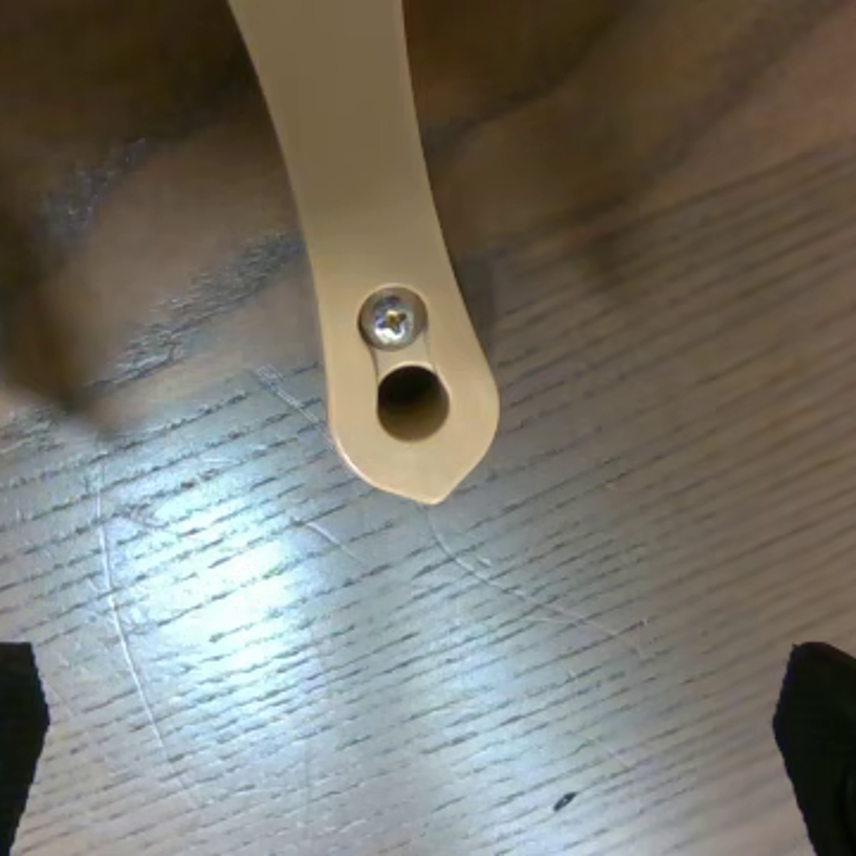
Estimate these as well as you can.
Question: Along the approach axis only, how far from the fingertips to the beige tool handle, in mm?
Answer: Approximately 33mm.

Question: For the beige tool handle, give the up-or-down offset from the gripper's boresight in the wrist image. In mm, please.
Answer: Approximately 26mm up.

